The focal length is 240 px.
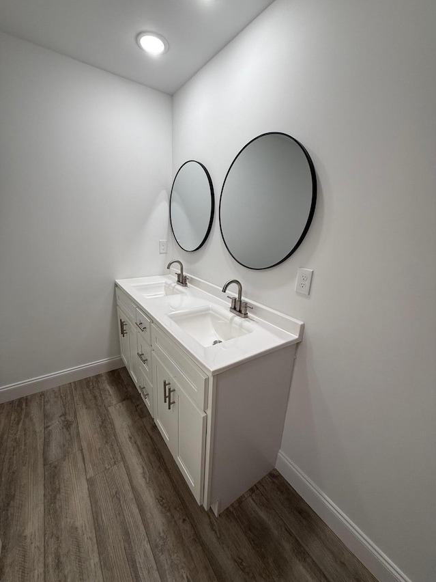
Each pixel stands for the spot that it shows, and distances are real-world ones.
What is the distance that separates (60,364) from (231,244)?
1765 mm

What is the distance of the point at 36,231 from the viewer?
5.62 feet

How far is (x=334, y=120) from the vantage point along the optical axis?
986 mm

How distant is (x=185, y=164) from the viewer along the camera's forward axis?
1.96m

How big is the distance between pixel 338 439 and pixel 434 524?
36cm

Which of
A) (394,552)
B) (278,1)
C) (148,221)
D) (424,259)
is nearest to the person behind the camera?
(424,259)

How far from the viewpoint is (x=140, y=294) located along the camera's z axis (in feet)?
5.71

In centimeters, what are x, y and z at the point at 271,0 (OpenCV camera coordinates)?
(26, -141, 115)

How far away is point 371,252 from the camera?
917 millimetres

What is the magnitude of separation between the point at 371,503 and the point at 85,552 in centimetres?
125

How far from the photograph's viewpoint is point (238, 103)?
4.63ft

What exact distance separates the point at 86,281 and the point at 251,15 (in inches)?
78.9

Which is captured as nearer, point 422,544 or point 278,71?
point 422,544

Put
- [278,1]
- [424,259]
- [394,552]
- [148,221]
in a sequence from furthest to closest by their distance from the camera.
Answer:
1. [148,221]
2. [278,1]
3. [394,552]
4. [424,259]

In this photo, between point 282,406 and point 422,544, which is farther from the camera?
point 282,406

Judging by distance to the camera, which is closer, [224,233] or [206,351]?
[206,351]

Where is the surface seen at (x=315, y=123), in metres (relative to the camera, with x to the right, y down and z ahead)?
(0.43, -0.74, 1.05)

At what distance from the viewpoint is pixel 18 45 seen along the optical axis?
1461 mm

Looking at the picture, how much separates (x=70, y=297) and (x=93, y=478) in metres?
1.27

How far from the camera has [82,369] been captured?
6.92ft

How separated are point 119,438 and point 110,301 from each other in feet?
3.56

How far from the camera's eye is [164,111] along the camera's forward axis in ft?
6.66

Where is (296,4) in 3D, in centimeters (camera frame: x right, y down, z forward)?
(35, -129, 107)
